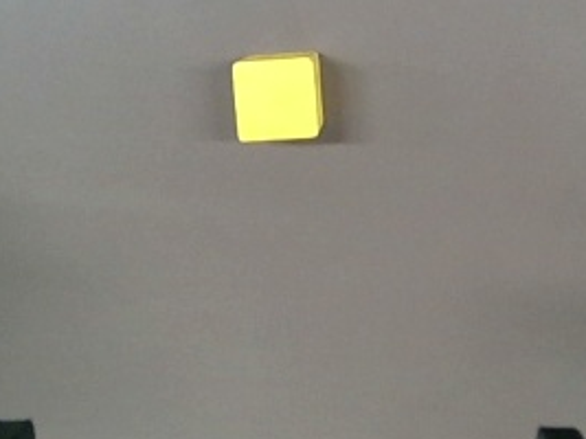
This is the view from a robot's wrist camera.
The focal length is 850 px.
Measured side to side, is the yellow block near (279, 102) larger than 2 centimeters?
Yes.
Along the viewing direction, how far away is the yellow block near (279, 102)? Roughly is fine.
That's 52 centimeters.
